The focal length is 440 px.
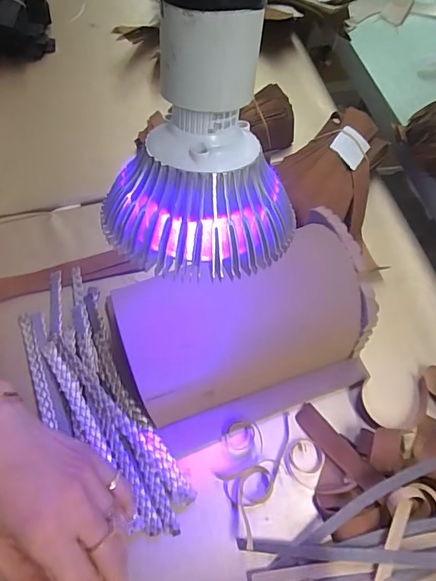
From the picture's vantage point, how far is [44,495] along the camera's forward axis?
0.836 feet

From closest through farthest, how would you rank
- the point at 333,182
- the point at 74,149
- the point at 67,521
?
the point at 67,521, the point at 333,182, the point at 74,149

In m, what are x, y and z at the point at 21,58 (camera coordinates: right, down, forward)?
(-0.280, -0.330, 0.571)

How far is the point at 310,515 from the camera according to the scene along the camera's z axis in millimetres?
386

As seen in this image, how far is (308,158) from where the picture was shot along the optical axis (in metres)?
0.44

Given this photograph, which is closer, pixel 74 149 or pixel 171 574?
pixel 171 574

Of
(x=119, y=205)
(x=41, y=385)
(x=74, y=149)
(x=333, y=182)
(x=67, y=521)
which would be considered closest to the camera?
(x=119, y=205)

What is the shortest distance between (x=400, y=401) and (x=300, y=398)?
0.09 metres

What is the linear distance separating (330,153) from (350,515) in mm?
326

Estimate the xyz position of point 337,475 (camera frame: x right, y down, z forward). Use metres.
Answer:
(0.099, 0.153, 0.397)

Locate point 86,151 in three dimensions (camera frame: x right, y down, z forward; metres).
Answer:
(-0.171, -0.180, 0.540)

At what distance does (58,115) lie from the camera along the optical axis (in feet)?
1.86

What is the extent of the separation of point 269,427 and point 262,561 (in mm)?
97

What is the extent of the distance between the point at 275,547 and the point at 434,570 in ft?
0.38

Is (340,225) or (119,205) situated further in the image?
(340,225)

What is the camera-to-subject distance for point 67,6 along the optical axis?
23.84 inches

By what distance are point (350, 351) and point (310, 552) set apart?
0.16 meters

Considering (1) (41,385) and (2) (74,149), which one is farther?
(2) (74,149)

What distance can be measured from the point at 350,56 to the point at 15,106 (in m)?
0.47

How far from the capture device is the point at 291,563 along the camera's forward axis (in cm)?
36.7

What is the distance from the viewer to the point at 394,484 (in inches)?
14.30

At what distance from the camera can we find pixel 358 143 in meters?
0.46

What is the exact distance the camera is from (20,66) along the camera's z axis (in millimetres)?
578
